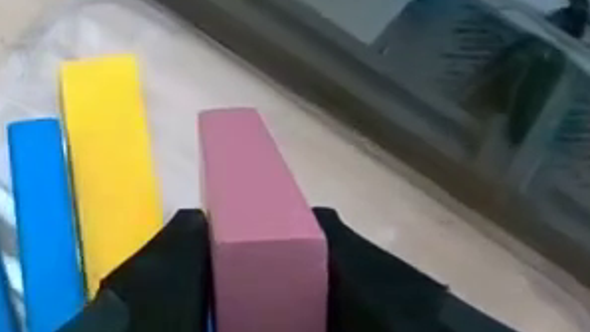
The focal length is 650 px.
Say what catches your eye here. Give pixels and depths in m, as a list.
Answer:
- binned bars [36, 241]: 0.163 m

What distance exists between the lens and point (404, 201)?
0.763ft

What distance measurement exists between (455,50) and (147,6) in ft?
0.358

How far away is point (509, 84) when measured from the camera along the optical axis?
23.3cm

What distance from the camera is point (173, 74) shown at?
218 millimetres

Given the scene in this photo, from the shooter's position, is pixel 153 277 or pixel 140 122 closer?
pixel 153 277

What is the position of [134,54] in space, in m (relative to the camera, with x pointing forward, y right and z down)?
(0.215, -0.056, -0.038)

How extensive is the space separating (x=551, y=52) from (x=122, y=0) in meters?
0.148

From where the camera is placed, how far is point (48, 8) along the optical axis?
0.690ft

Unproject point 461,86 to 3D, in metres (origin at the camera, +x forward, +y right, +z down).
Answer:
(0.231, 0.056, -0.028)

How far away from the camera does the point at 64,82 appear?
0.185 m

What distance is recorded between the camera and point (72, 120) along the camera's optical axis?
0.181 metres

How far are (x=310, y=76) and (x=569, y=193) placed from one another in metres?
0.094

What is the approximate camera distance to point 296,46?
219mm

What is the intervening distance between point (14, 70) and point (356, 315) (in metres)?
0.164

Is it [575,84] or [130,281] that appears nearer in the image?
[130,281]

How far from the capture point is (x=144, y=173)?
185mm

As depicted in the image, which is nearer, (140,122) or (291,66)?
(140,122)
